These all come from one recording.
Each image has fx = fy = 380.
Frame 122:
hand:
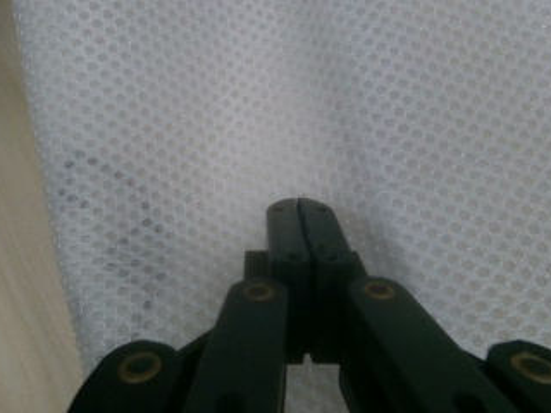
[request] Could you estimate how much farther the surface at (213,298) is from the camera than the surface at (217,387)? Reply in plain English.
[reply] How much farther the surface at (213,298) is than the surface at (217,387) from the camera: 1.6 in.
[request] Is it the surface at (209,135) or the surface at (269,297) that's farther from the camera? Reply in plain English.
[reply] Seen from the camera, of the surface at (209,135) and the surface at (269,297) the further one is the surface at (209,135).
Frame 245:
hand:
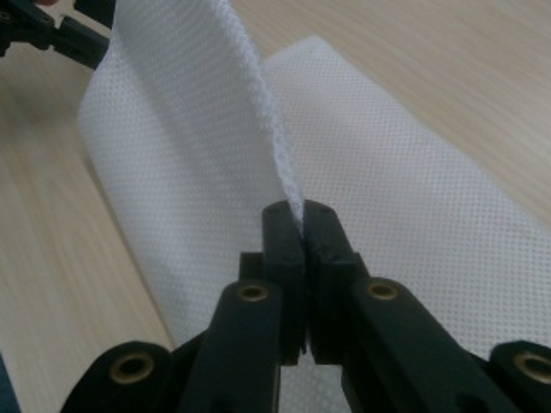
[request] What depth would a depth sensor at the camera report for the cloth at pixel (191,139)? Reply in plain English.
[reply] The estimated depth of the cloth at pixel (191,139) from the camera is 7.2 in.
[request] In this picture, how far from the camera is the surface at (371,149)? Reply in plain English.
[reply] Looking through the camera, the surface at (371,149) is about 10.8 in away.
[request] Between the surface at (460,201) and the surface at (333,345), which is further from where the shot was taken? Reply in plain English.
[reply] Seen from the camera, of the surface at (333,345) and the surface at (460,201) the further one is the surface at (460,201).
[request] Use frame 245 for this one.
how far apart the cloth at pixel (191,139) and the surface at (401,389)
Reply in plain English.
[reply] Measured in 3D, the distance from the cloth at pixel (191,139) to the surface at (401,389) is 6.1 in.
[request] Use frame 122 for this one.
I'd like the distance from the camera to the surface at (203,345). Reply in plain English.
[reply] Looking through the camera, the surface at (203,345) is about 2.6 in away.
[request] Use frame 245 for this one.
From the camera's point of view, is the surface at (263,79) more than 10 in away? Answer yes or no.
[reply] No
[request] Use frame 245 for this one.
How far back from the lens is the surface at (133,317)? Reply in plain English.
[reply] The surface at (133,317) lies at roughly 8.6 in from the camera.
